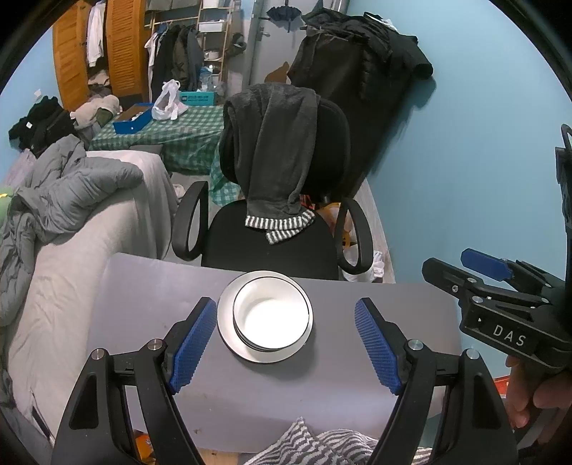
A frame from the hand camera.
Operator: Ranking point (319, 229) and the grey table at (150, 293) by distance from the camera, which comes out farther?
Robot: Point (319, 229)
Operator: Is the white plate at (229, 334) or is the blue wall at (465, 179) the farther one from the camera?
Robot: The blue wall
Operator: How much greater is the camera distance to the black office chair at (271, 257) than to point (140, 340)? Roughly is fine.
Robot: 39 centimetres
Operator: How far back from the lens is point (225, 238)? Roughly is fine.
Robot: 70 centimetres
